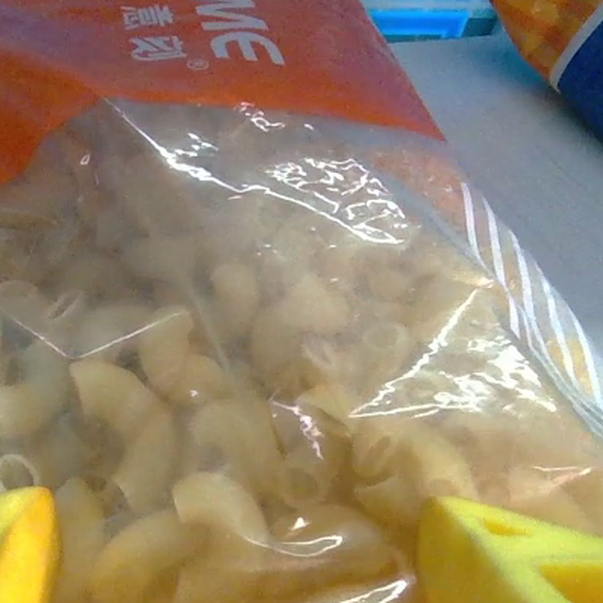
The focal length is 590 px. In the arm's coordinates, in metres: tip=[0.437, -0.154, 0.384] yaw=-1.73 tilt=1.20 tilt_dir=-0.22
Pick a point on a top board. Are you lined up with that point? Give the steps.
Top board: at (591, 237)
Spot straight below the gripper: (215, 582)
Offset right in the picture ≈ 0.123 m
Offset up in the picture ≈ 0.113 m
Picture right, in the arm's axes = (cos(yaw), sin(yaw)) = (cos(-1.73), sin(-1.73)) = (-0.159, -0.987)
Picture up, in the arm's axes = (-sin(yaw), cos(yaw)) = (0.987, -0.159)
Move = offset right × picture right + offset up × picture up = 0.123 × (-0.159, -0.987) + 0.113 × (0.987, -0.159) = (0.092, -0.139) m
New position = tip + move = (0.437, -0.154) + (0.092, -0.139) = (0.529, -0.293) m
Distance to move = √(0.092² + (-0.139)²) = 0.167 m
Lined up (within 0.02 m)? 0.167 ≥ 0.02, so no
